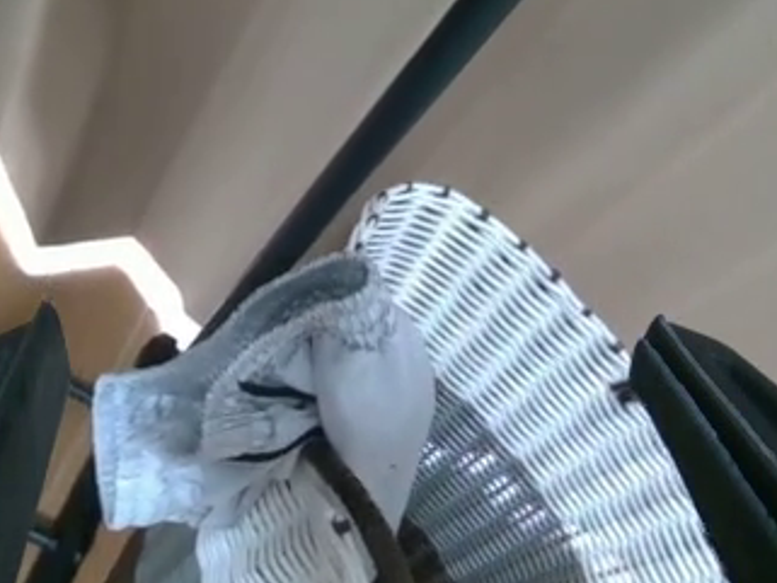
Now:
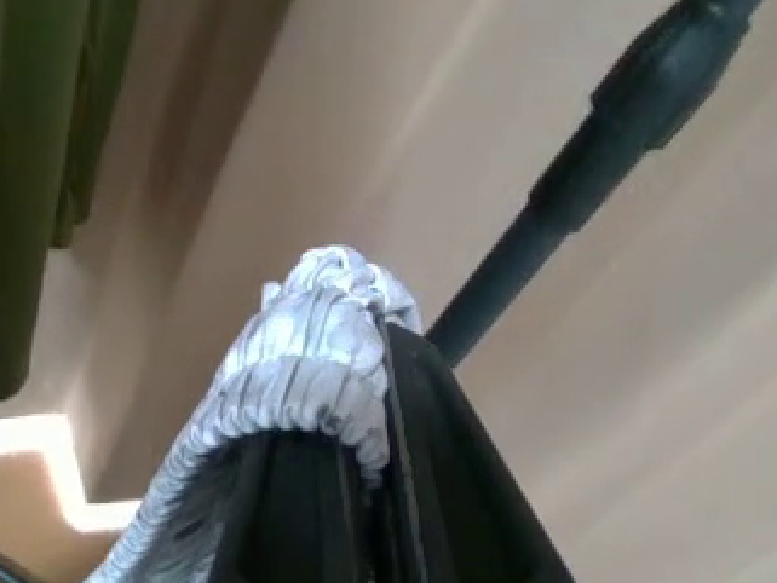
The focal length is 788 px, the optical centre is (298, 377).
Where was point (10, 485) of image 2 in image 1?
out of view
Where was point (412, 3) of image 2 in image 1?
out of view
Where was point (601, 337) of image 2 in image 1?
[601, 31]
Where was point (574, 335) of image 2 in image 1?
[573, 29]
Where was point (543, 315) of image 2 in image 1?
[542, 6]
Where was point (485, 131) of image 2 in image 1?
out of view
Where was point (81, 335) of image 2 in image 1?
[14, 49]
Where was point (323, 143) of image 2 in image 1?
out of view
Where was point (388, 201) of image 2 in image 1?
out of view
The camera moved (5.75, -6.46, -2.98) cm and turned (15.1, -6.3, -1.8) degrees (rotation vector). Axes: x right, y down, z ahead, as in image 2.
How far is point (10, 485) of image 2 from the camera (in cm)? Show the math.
Match in image 1: out of view, so can't triangulate
Depth by eye ≈ 85.3 cm
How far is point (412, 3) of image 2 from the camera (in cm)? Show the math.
Match in image 1: out of view, so can't triangulate
Depth by eye ≈ 53.0 cm
